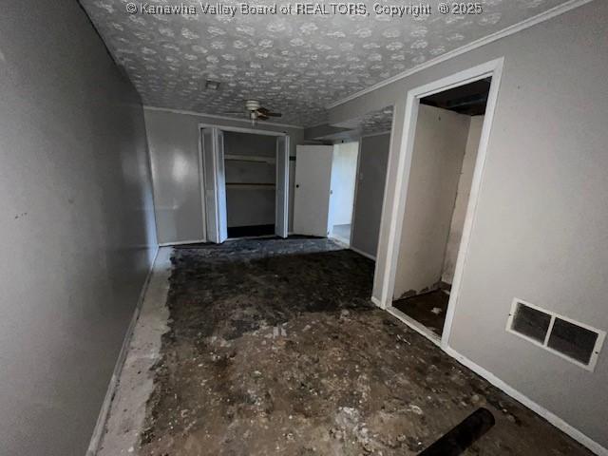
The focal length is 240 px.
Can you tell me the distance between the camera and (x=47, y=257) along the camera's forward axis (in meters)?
0.93

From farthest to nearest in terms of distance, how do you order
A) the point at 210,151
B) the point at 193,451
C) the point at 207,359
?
the point at 210,151 > the point at 207,359 > the point at 193,451

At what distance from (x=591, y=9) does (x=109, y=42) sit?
2.89 metres

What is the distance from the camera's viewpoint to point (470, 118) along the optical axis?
268 cm

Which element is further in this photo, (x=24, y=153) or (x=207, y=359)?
(x=207, y=359)

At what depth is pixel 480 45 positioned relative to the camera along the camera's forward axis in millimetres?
1581

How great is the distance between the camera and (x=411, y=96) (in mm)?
2076

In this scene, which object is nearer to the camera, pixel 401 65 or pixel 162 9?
pixel 162 9

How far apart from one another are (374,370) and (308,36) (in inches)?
93.2

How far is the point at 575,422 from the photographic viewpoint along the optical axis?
130 cm

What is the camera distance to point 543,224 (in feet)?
4.47

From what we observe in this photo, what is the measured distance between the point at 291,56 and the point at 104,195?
1700 millimetres

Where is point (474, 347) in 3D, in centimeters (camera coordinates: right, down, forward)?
(125, 87, 174)

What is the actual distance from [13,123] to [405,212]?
2.55m

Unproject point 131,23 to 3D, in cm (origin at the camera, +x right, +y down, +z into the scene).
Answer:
(-109, -129, 150)

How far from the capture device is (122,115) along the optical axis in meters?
2.19

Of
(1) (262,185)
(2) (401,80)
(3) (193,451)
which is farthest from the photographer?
(1) (262,185)

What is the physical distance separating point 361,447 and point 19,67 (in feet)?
7.18

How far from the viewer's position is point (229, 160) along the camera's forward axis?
5.29m

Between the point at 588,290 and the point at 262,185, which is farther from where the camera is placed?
the point at 262,185

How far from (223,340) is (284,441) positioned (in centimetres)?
94

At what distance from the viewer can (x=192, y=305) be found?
8.02 ft

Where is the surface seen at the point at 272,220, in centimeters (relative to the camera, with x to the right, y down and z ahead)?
(-82, -18, 614)
